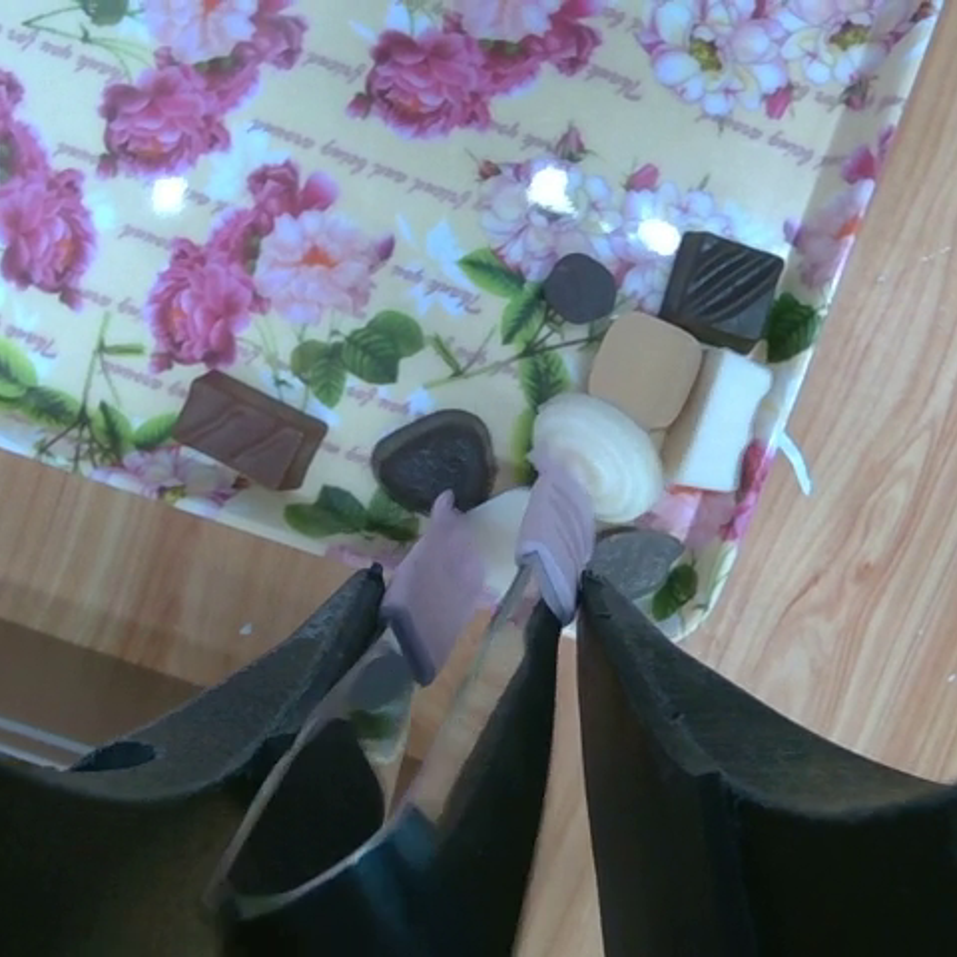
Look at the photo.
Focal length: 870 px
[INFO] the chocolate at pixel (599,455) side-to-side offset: Right 2.9 cm
